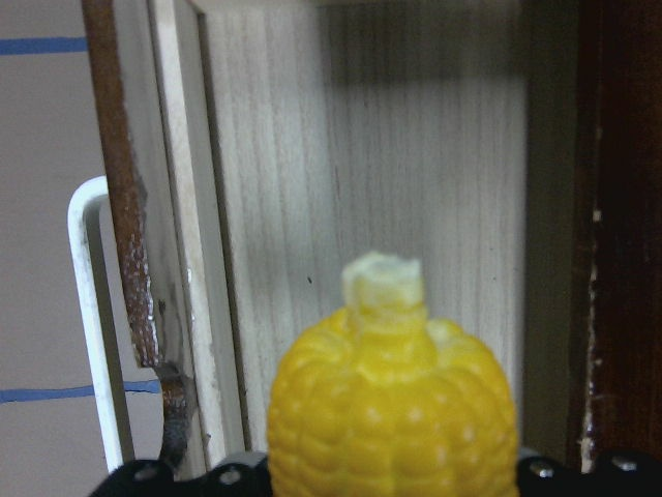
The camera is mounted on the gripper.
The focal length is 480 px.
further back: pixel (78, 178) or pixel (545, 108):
pixel (78, 178)
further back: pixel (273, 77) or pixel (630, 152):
pixel (273, 77)
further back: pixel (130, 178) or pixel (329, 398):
pixel (130, 178)
